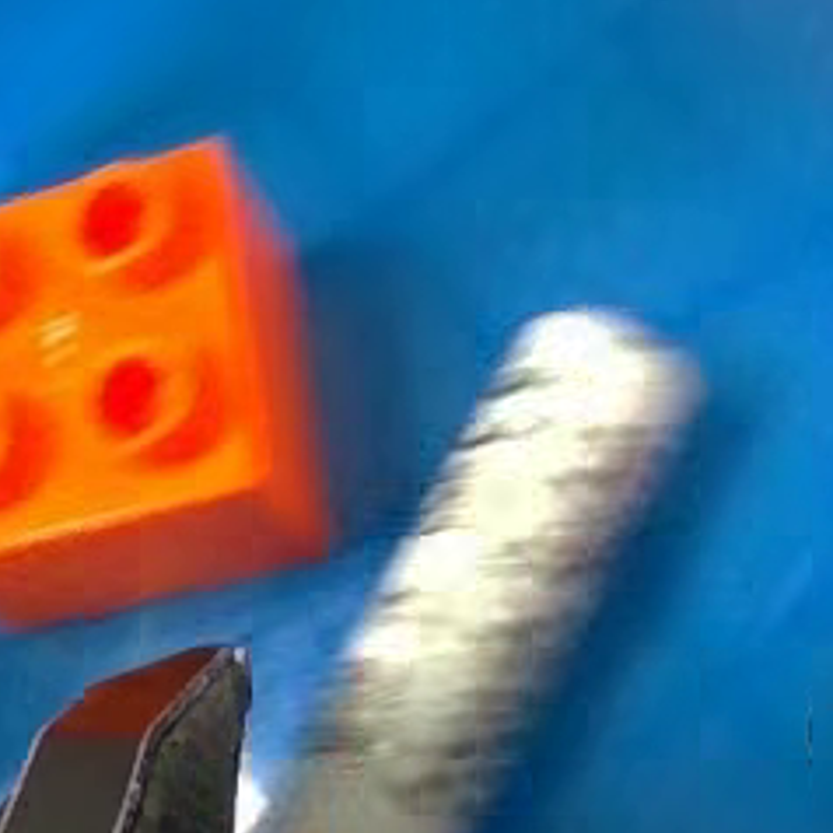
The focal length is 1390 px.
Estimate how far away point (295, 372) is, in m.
0.129
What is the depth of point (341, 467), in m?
0.132
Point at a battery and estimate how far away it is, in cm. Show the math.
Pixel: (484, 600)
Endpoints: (394, 563), (564, 653)
Span in the image = sqrt((564 - 394)**2 + (653 - 563)**2) = 192 px
Actual span ~ 1.6 cm
Depth = focal length * actual span / span in the image = 1390 * 1.6 / 192 = 11.6 cm
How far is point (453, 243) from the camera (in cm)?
13.8
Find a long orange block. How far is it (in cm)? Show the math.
Pixel: (96, 365)
Endpoints: (35, 199), (134, 603)
Span in the image = sqrt((134 - 35)**2 + (603 - 199)**2) = 416 px
Actual span ~ 3.8 cm
Depth = focal length * actual span / span in the image = 1390 * 3.8 / 416 = 12.7 cm
